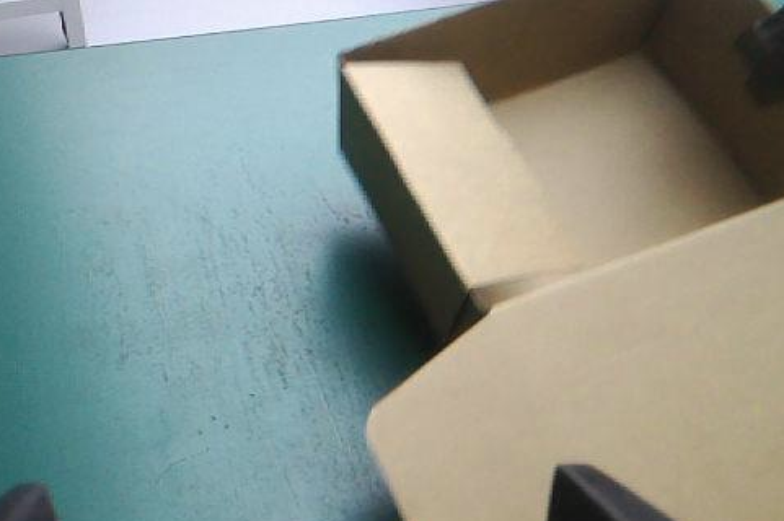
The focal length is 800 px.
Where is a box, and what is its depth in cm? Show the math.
Position in the image: (535, 137)
Opposite edges: (373, 205), (739, 53)
Span in pixels = sqrt((739 - 373)^2 + (205 - 53)^2) = 396 px
True span ≈ 26.4 cm
Distance from the camera = focal length * true span / span in pixels = 800 * 26.4 / 396 = 53.3 cm
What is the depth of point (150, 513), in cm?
47.4
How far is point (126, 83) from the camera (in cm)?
72.7
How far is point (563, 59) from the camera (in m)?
0.59
